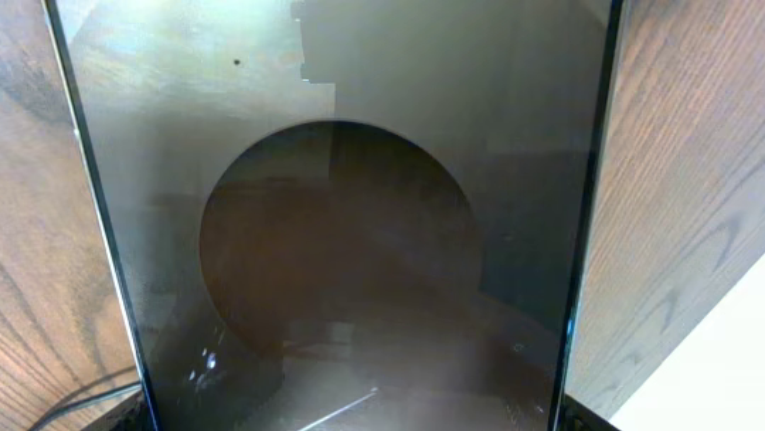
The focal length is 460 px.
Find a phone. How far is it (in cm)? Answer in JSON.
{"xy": [342, 146], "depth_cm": 7.1}
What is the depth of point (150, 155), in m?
0.073
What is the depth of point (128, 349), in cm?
27.9
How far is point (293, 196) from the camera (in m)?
0.074
